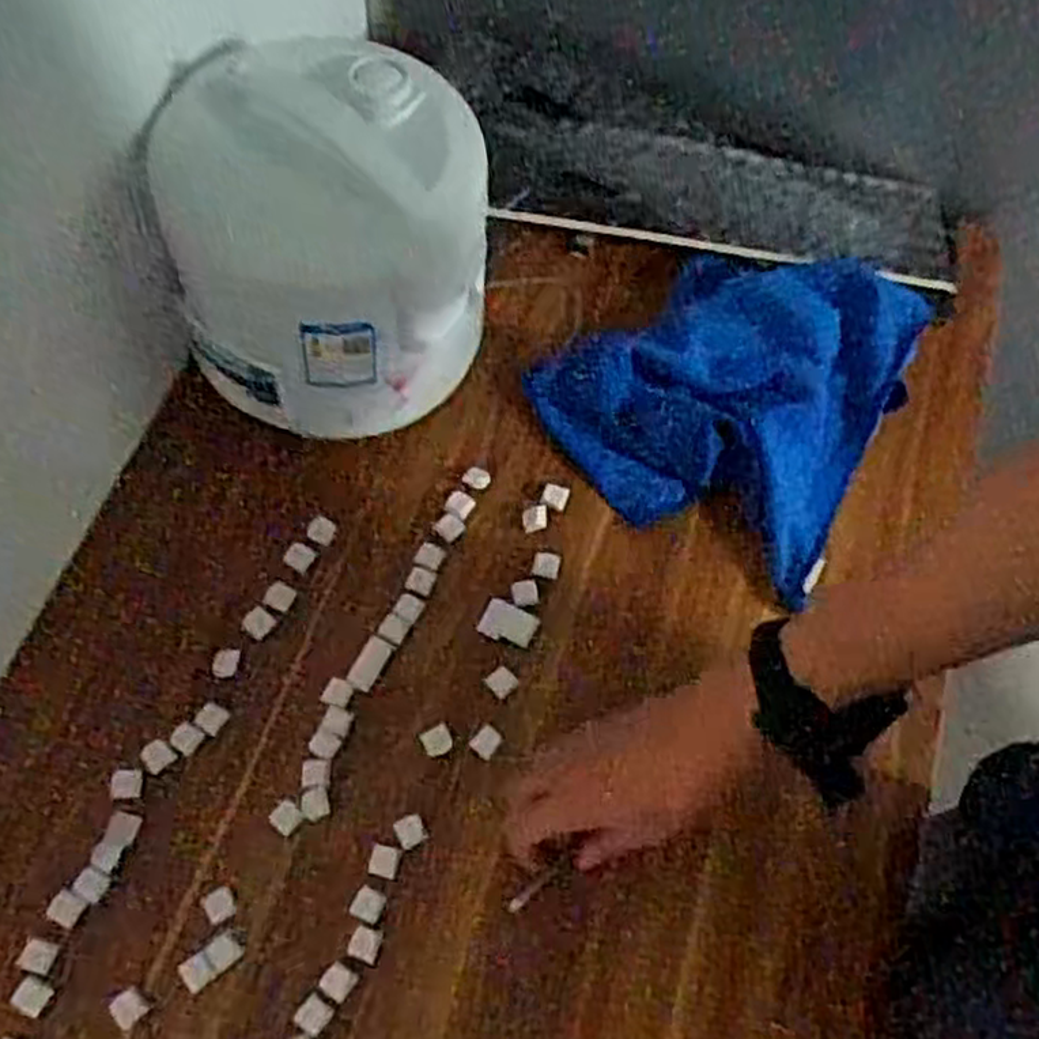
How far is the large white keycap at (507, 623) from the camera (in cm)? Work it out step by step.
Endpoints: (483, 612), (534, 637)
True size ≈ 4.0 cm
Apparent size = √((534 − 483)² + (637 − 612)²) = 57 px
Focal length ≈ 1020 px
Distance = focal length × true size / apparent size = 1020 × 4.0 / 57 = 71.6 cm
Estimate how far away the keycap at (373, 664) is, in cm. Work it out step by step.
Endpoints: (385, 640), (354, 688)
True size ≈ 3.9 cm
Apparent size = √((385 − 354)² + (688 − 640)²) = 57 px
Distance = focal length × true size / apparent size = 1020 × 3.9 / 57 = 69.8 cm
